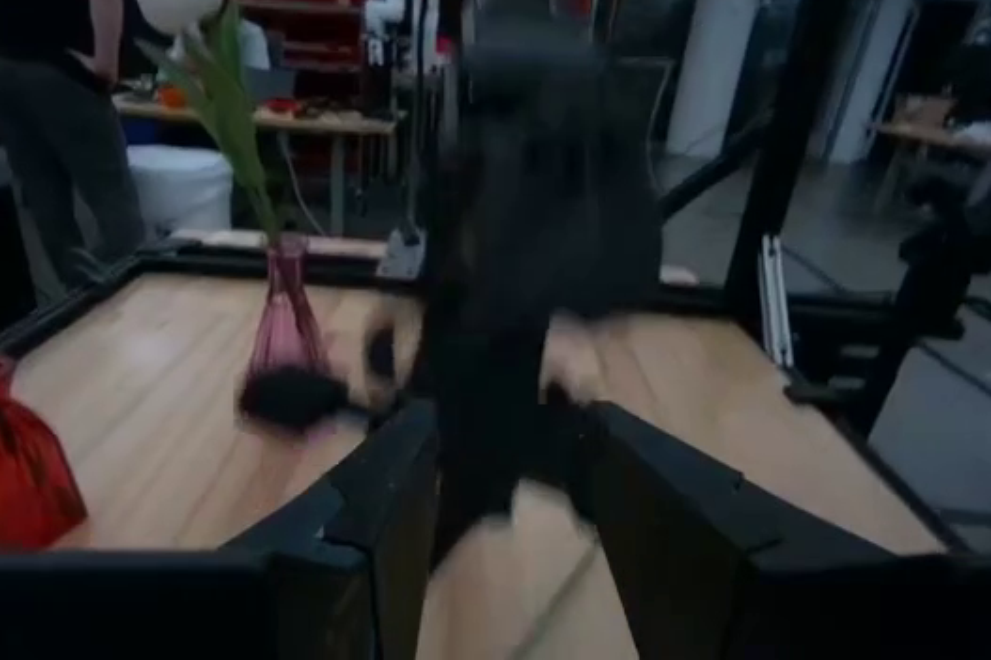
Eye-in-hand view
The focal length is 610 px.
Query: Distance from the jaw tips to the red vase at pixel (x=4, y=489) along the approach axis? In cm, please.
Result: 18.0 centimetres.
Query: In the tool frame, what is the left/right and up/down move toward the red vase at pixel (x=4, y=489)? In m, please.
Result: 0.259 metres to the left; 0.140 metres down.
